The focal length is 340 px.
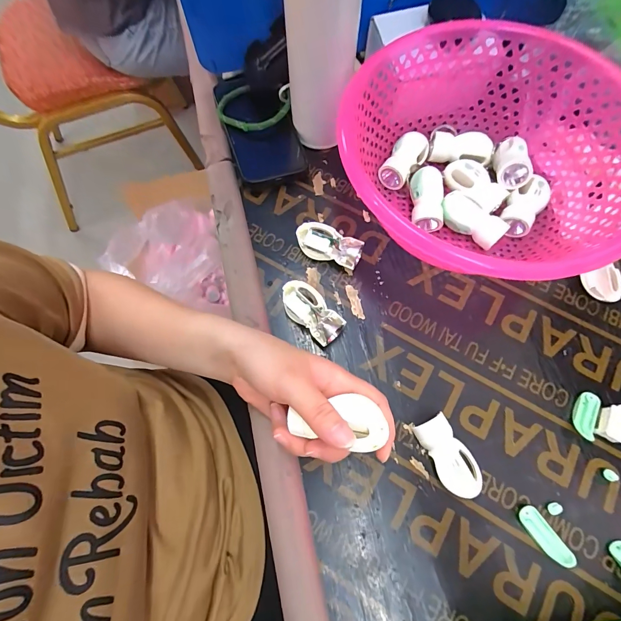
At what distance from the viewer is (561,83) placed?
1.059 feet

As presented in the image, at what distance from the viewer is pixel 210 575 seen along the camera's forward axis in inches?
10.91

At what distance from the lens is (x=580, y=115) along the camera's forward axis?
1.049ft

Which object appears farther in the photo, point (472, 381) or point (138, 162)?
point (138, 162)

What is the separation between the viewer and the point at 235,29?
18.68 inches

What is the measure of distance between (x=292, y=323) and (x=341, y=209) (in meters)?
0.137

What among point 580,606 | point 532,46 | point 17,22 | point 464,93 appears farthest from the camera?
point 17,22

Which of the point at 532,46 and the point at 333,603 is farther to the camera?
the point at 532,46

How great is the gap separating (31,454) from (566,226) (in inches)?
17.69

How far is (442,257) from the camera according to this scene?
30.1 cm

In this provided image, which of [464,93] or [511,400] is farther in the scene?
[464,93]

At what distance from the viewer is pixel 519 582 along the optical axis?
0.829 feet

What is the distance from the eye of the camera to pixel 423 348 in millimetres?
314

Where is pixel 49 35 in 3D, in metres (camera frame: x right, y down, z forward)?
(-0.621, -0.654, 0.797)

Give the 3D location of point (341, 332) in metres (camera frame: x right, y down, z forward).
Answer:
(0.029, 0.020, 0.311)

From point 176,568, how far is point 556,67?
55.4 cm

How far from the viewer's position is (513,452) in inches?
11.10

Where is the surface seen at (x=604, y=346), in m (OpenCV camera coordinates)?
(0.273, 0.034, 0.311)

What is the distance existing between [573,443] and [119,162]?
4.119 feet

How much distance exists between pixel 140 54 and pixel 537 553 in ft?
3.582

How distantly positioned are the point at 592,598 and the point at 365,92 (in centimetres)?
44.3

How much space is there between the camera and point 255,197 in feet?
1.207

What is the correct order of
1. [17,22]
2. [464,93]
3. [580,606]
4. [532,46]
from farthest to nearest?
[17,22]
[464,93]
[532,46]
[580,606]
